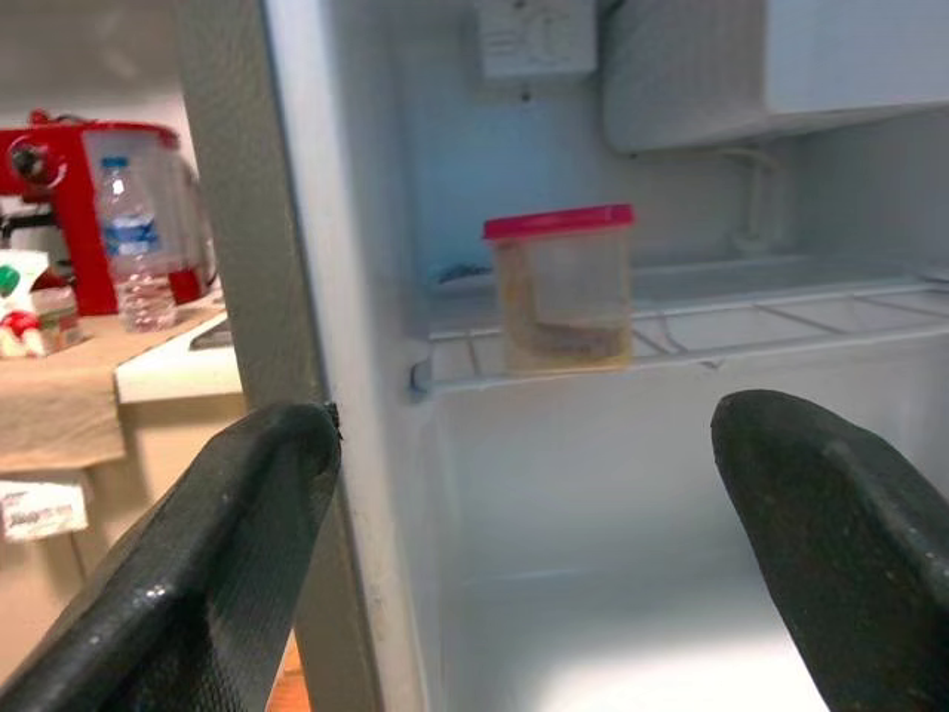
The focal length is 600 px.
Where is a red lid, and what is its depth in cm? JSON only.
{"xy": [539, 226], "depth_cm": 24.9}
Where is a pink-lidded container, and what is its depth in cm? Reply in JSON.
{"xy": [561, 263], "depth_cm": 25.7}
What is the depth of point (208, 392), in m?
0.584
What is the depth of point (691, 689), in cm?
32.0
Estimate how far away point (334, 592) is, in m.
0.189
